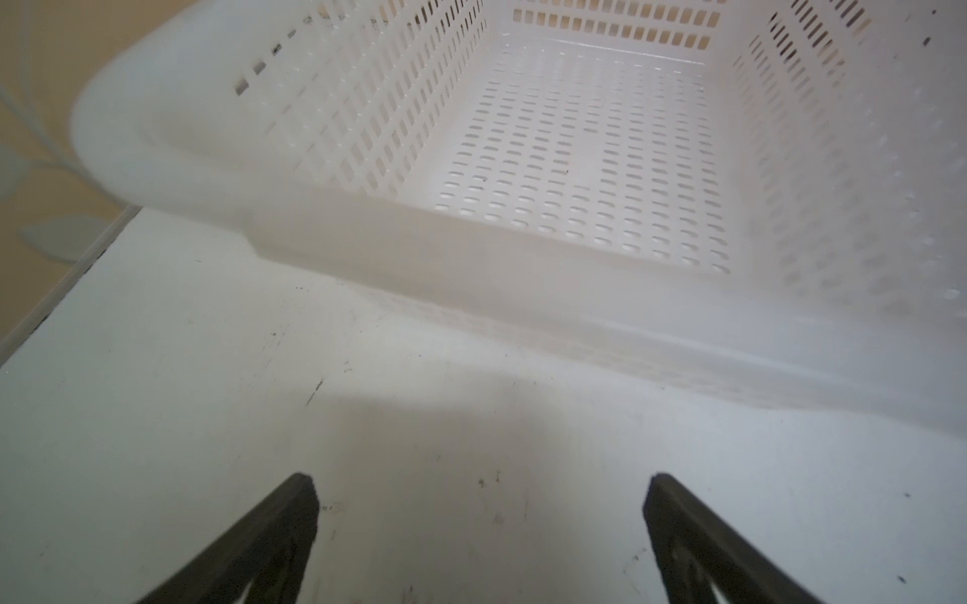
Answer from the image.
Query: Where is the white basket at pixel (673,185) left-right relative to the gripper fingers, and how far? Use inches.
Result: 4.9 inches to the right
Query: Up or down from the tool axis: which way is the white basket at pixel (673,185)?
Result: up
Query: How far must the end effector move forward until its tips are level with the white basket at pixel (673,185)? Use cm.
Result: 16.3 centimeters
